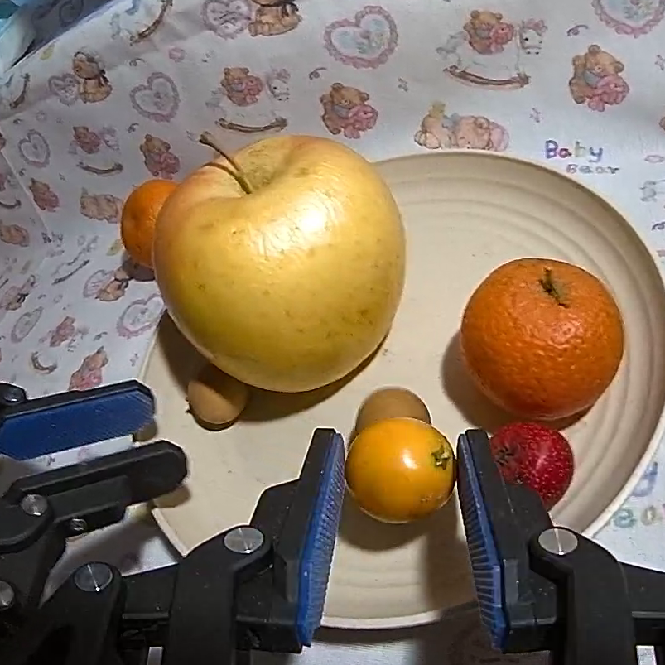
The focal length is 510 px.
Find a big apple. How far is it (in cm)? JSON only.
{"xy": [281, 264], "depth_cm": 13.7}
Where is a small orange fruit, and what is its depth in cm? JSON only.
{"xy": [401, 473], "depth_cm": 11.2}
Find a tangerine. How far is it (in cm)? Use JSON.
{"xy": [542, 339], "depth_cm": 13.1}
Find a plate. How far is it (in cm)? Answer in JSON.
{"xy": [641, 252], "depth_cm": 15.9}
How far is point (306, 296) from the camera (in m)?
0.141
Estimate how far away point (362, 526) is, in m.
0.146
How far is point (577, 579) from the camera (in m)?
0.068
